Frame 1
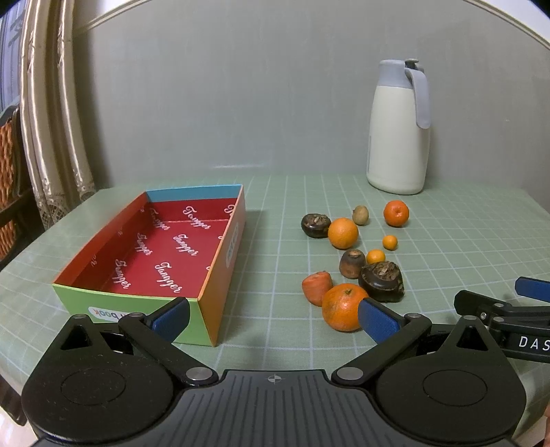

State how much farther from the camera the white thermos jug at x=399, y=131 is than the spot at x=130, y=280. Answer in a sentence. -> Relative to the spot at x=130, y=280, the white thermos jug at x=399, y=131 is further back by 12.2 cm.
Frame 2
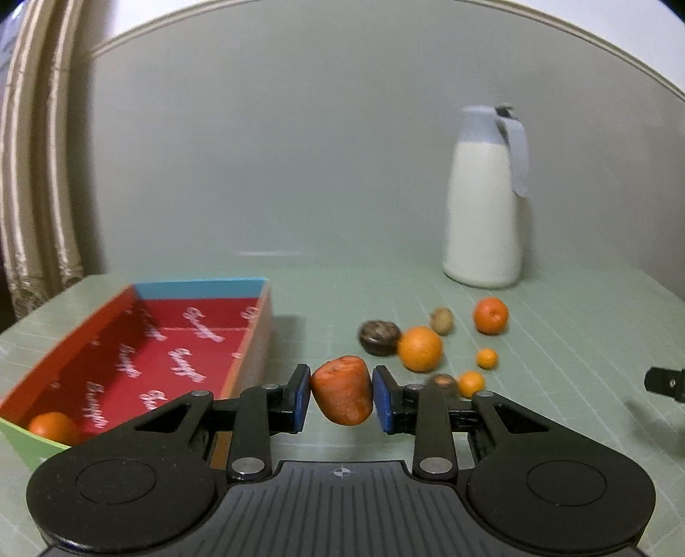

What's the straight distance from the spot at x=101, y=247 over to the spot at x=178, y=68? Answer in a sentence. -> Measured in 3D, the distance from the spot at x=101, y=247 to the spot at x=178, y=68 is 40.9 cm.
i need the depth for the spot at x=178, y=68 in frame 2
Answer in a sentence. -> The estimated depth of the spot at x=178, y=68 in frame 2 from the camera is 42.4 cm.
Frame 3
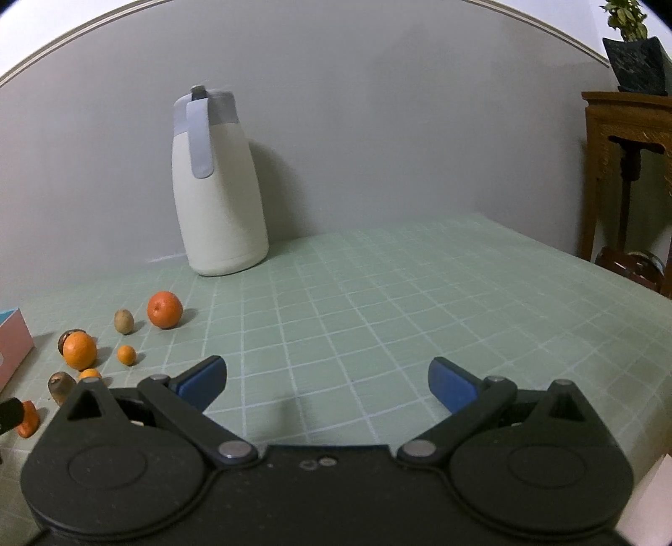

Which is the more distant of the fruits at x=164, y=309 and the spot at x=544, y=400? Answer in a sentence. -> Looking at the fruits at x=164, y=309 and the spot at x=544, y=400, the one further back is the fruits at x=164, y=309.
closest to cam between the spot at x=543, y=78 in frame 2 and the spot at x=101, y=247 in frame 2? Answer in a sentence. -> Comparing the spot at x=543, y=78 in frame 2 with the spot at x=101, y=247 in frame 2, the nearer to the camera is the spot at x=543, y=78 in frame 2.
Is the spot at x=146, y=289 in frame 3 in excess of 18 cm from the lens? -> yes
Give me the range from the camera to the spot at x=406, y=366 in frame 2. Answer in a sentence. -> The photo places the spot at x=406, y=366 in frame 2 at a depth of 25.2 cm.
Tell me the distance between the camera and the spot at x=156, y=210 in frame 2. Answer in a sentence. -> The camera sees the spot at x=156, y=210 in frame 2 at a depth of 52.5 cm.
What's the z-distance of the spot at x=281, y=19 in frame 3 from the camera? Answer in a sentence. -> Looking through the camera, the spot at x=281, y=19 in frame 3 is about 38.8 cm away.
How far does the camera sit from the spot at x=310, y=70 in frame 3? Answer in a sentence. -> The spot at x=310, y=70 in frame 3 sits 43.8 cm from the camera.
